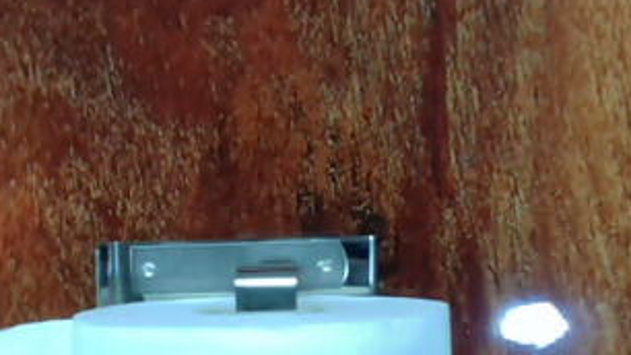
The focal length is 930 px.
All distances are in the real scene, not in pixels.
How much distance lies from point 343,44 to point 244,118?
4.7 cm

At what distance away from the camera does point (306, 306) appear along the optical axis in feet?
0.887

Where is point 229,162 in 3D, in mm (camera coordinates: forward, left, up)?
(349, 32, 6)

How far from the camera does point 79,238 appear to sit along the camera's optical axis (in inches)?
13.50

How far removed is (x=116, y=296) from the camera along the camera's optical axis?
336mm

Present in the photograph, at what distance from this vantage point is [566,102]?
360 mm

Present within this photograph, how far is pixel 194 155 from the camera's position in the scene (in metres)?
0.349

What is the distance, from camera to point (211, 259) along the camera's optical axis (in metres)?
0.341

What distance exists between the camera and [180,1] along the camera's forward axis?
0.352 metres

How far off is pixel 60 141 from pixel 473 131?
15.5 cm

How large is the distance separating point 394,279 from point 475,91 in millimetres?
77

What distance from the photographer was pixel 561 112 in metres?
0.359

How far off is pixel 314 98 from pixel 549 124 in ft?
0.292

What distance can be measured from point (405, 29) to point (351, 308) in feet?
0.428

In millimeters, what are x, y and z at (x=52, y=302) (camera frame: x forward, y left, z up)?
(340, 98, -46)

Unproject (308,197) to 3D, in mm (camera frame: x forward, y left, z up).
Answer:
(351, 3, -7)

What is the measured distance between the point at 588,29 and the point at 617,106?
0.031m

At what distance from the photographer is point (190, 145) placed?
13.73 inches
